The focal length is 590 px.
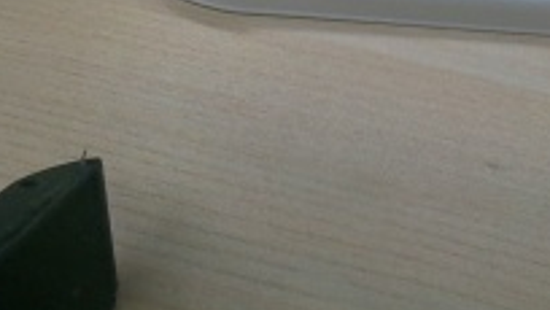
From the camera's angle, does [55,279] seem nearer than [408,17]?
Yes

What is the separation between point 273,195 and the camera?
0.105 m

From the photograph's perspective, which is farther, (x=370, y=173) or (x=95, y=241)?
(x=370, y=173)

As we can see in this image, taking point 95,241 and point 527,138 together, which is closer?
point 95,241

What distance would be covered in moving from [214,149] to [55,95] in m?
0.034

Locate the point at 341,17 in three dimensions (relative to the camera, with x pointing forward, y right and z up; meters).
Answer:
(0.119, 0.014, 0.028)

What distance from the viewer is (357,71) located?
115 millimetres

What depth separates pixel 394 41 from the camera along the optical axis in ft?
0.384

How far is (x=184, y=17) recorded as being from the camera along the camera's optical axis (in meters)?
0.125

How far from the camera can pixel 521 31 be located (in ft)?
0.373

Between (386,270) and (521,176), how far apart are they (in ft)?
0.100

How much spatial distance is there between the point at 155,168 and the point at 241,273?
2.6cm

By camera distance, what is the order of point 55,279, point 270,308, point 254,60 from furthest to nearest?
point 254,60, point 270,308, point 55,279

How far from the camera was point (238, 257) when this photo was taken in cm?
10.1

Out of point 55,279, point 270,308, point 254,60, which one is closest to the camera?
point 55,279

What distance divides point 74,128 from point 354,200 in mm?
55

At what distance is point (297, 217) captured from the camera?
0.338 feet

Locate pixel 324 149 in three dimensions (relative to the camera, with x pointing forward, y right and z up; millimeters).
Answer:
(108, 9, 1)

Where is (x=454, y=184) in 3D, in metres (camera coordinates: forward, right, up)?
(0.103, 0.032, -0.005)

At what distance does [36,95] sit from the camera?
0.119 m

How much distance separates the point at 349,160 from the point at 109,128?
0.046 m

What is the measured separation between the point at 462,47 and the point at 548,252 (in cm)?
4.4

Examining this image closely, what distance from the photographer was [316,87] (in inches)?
4.49
